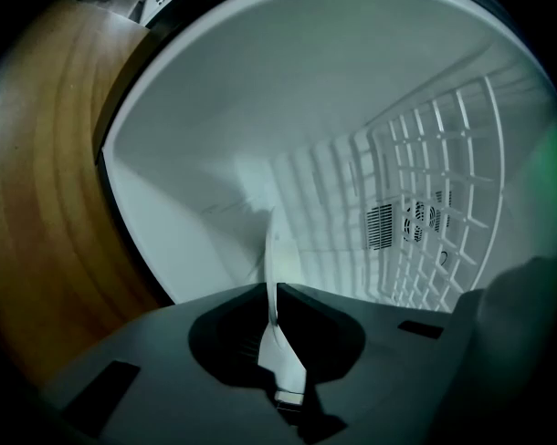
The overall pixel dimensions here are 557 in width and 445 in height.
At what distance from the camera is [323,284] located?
0.293 meters

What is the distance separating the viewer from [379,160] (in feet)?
0.582

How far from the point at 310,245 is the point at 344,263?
0.083m

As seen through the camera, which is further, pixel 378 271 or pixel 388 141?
pixel 378 271

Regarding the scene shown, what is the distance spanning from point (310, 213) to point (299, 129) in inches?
5.36

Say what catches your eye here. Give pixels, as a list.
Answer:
- plate [274,251]

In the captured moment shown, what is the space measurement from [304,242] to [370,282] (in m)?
0.184

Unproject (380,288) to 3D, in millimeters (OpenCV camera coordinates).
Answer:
(238, 155, 265)

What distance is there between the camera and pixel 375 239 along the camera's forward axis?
230 mm

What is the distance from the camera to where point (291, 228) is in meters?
0.251

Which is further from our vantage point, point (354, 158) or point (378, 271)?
point (378, 271)

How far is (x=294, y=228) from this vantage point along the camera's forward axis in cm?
25.1

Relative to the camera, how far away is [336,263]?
265mm

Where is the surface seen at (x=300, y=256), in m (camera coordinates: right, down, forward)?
(0.045, 0.069, 0.273)

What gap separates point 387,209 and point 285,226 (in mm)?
184

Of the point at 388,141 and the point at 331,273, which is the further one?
the point at 331,273

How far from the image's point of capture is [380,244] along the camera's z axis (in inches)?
9.11

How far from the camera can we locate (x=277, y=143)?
0.645 feet
